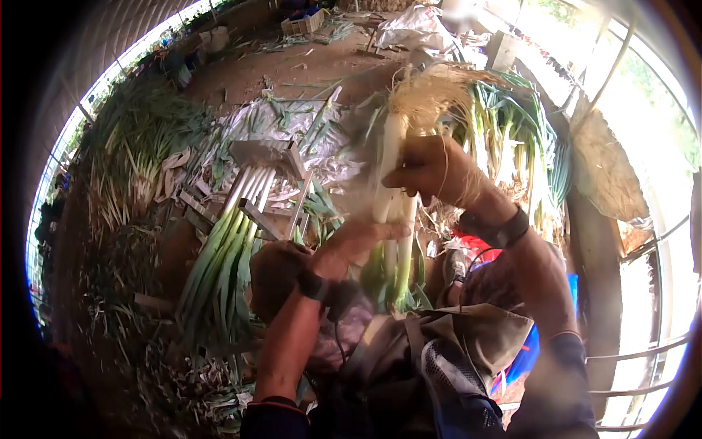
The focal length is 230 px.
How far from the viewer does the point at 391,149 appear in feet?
0.802

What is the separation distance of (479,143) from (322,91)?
1185mm

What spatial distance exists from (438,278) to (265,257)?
0.660 metres

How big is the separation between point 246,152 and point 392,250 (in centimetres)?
71.0

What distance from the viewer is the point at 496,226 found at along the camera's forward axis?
0.231 meters

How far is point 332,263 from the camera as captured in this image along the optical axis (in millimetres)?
324

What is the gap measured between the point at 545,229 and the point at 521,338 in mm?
626

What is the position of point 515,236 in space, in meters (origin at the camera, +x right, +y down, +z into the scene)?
(0.174, 0.015, 0.222)

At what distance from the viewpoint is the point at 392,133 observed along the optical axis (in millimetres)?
229

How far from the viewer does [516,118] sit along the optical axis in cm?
74.3

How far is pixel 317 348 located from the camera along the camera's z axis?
396mm

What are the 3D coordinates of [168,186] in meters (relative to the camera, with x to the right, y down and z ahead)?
(-1.273, -0.240, 1.008)

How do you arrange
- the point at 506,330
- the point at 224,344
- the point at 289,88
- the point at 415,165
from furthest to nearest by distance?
the point at 289,88 > the point at 224,344 > the point at 506,330 > the point at 415,165

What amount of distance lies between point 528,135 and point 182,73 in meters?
3.254

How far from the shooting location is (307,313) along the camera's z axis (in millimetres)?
309

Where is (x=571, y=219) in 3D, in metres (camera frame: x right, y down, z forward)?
(1.137, -0.020, 0.858)

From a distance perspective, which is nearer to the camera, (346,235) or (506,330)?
(346,235)

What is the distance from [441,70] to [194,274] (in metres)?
0.821

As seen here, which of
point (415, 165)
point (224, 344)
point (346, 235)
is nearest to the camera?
point (415, 165)

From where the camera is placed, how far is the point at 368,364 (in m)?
0.393

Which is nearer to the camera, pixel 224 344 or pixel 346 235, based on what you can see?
pixel 346 235

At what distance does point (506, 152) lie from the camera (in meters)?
0.721
